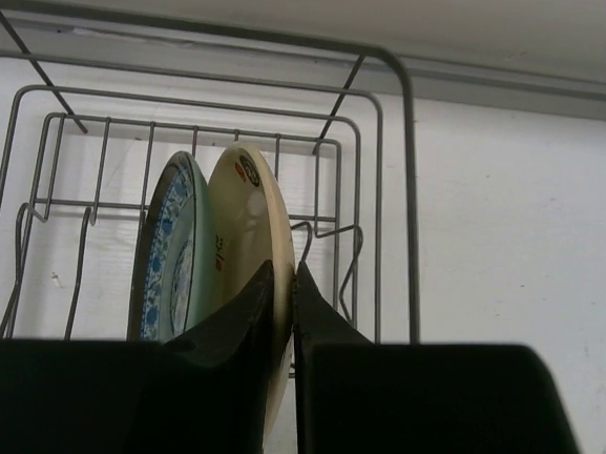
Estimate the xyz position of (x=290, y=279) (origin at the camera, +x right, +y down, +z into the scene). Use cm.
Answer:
(-0.4, 1.6, 13.1)

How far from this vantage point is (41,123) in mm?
305

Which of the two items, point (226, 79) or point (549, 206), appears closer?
point (226, 79)

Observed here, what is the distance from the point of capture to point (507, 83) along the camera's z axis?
375 mm

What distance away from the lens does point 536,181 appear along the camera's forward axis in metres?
0.364

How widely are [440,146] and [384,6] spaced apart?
122mm

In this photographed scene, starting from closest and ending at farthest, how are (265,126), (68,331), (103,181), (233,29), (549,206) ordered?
(233,29) < (68,331) < (103,181) < (265,126) < (549,206)

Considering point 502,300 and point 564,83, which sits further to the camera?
point 564,83

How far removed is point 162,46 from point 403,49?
7.96 inches

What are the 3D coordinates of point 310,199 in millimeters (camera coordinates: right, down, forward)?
(6, -22, 329)

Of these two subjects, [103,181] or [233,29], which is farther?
[103,181]

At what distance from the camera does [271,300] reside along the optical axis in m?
0.120

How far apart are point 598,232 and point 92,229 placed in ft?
1.390

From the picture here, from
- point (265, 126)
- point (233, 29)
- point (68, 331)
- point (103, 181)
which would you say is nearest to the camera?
point (233, 29)

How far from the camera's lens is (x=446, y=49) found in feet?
1.144

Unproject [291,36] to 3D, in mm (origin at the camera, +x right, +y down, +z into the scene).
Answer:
(-6, -104, 223)

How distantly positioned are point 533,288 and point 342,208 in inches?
6.93

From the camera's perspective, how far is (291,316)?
12.5 centimetres

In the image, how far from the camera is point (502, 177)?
360 millimetres

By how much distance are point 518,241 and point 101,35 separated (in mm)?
383

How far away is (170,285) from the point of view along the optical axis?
0.225 m

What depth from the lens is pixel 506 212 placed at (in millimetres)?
354

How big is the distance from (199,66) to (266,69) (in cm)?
5.5
